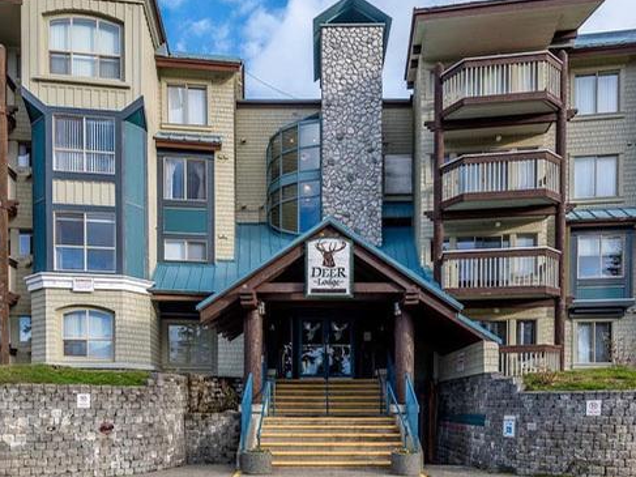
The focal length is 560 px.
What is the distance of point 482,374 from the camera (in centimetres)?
1436

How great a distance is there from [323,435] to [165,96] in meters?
13.2

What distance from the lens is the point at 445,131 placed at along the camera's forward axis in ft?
62.3

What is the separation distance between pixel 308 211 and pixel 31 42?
10.2 meters

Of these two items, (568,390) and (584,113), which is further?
(584,113)

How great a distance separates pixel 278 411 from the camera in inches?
611

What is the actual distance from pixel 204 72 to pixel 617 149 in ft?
48.4

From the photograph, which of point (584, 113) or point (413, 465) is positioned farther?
point (584, 113)

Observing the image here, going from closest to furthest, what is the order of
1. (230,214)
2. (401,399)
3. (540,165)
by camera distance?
(401,399)
(540,165)
(230,214)

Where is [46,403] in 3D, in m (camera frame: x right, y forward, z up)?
(-5.96, 12.57, -3.61)

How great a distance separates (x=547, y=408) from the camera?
12347 millimetres

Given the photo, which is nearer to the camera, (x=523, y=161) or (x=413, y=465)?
(x=413, y=465)

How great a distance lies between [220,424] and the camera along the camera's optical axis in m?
15.0

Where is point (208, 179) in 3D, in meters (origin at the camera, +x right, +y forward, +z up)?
(-3.90, 20.17, 2.10)

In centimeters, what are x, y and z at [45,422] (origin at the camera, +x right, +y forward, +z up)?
(-593, 1247, -401)

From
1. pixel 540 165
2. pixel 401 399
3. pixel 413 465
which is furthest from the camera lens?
pixel 540 165

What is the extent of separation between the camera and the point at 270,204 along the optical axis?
2141 centimetres

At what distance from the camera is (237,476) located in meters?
12.3

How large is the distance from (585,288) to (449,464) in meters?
7.75

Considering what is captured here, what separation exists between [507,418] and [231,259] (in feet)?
35.8

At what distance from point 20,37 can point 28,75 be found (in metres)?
2.43

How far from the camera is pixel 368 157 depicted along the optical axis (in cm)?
2040

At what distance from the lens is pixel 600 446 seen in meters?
11.8
